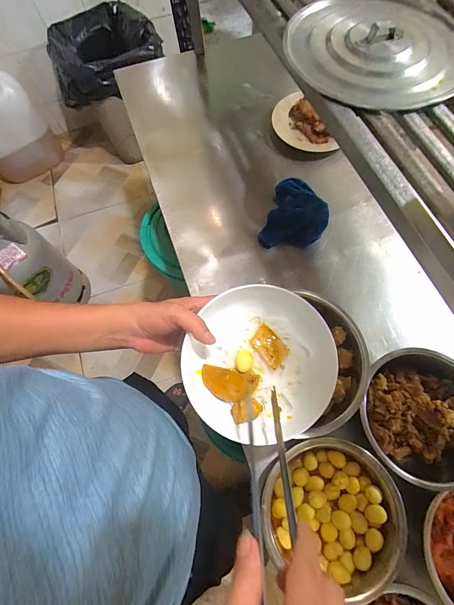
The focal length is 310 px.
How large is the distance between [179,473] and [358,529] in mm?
294

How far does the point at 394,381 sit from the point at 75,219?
1696 mm

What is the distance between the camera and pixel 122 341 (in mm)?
397

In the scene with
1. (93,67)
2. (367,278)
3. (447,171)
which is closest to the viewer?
(447,171)

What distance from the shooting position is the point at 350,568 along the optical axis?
407mm

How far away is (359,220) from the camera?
2.237ft

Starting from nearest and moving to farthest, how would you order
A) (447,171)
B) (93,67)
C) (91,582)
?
(91,582), (447,171), (93,67)

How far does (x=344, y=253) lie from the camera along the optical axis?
65.6 cm

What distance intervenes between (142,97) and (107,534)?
1.073 meters

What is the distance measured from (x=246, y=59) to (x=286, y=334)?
0.840 metres

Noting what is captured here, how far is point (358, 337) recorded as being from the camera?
50.0 cm

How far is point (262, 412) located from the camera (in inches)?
16.09

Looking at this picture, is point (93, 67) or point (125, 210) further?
point (125, 210)

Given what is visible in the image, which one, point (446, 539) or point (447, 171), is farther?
point (446, 539)

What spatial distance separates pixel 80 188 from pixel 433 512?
2.004 meters

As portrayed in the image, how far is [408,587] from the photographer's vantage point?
1.302 ft

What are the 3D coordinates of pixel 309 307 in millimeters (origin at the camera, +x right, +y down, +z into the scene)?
(113, 7, 413)

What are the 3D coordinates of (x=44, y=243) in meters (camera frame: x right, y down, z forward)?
(-0.729, -0.238, 1.264)

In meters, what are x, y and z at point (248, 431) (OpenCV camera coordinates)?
(0.028, 0.164, 0.385)

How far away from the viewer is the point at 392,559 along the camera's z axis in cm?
38.9

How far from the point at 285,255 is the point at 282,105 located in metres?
0.431

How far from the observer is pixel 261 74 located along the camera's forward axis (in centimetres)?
86.0

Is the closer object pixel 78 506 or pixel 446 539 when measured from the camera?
pixel 78 506
